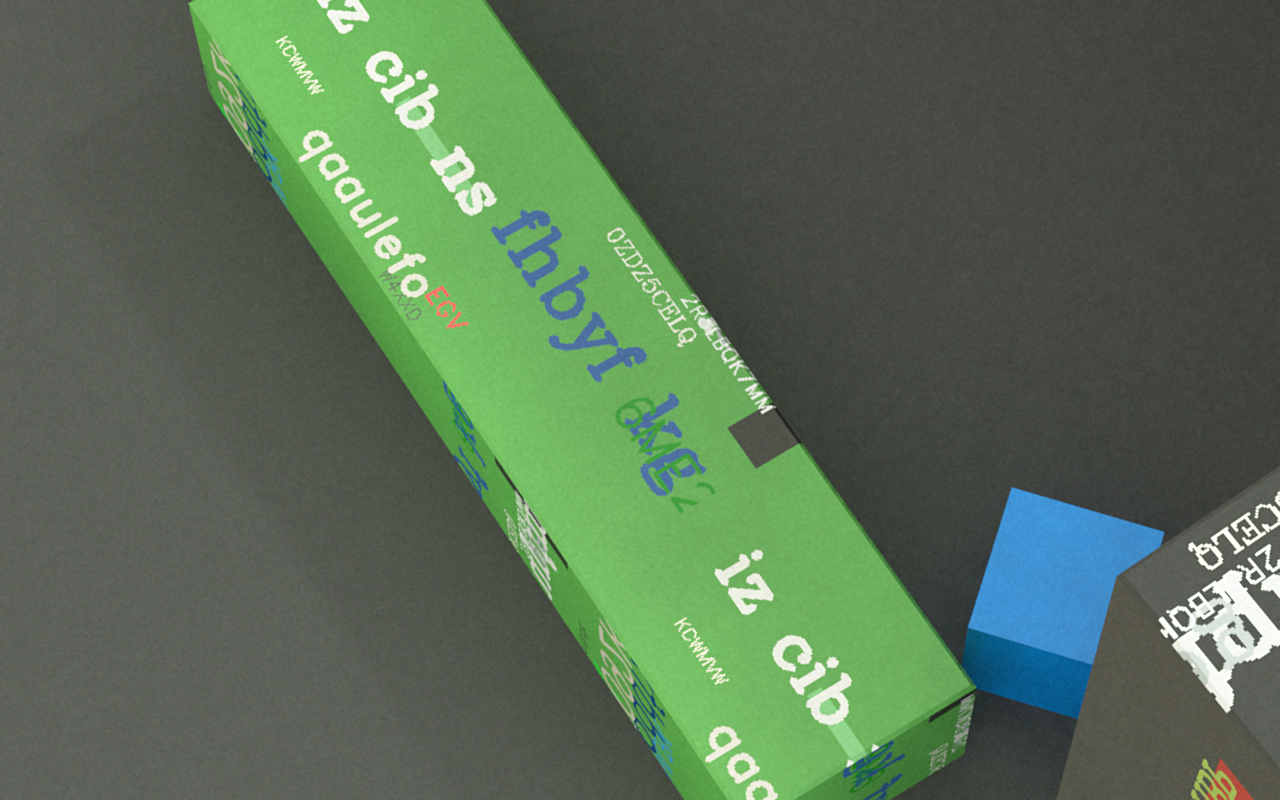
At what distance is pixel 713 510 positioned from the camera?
2.301 feet

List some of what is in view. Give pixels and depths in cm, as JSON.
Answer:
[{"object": "cube", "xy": [1048, 599], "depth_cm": 70.3}]

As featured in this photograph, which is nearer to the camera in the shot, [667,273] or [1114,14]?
[667,273]

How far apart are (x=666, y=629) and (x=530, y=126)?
105 millimetres

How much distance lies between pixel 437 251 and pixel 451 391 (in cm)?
2.9

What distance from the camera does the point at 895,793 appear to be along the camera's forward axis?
0.715m

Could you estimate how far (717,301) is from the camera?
0.760 metres

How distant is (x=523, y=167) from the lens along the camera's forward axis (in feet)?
2.398

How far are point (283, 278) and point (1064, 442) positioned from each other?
0.156 metres

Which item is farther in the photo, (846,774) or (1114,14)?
(1114,14)

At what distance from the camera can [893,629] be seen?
0.692 meters

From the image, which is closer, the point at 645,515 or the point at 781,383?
the point at 645,515

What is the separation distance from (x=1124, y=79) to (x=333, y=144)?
163 millimetres

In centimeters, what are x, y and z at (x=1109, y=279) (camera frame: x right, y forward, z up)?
(9.2, 76.1, 2.4)

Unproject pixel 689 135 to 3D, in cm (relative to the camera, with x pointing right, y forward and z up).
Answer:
(1.0, 77.6, 5.3)

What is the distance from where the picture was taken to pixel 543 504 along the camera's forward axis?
702 millimetres

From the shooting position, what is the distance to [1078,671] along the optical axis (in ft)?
2.304

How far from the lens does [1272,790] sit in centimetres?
55.6
